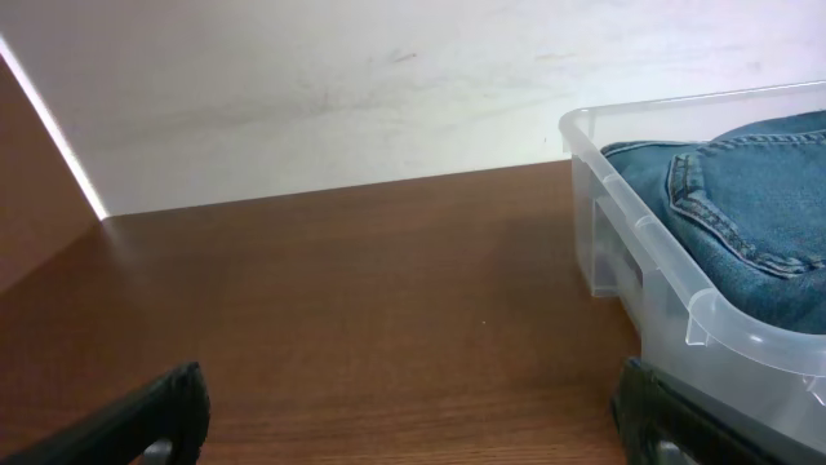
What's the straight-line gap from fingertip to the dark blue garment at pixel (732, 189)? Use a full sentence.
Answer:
The distance separating the dark blue garment at pixel (732, 189) from the fingertips is 23.3 cm.
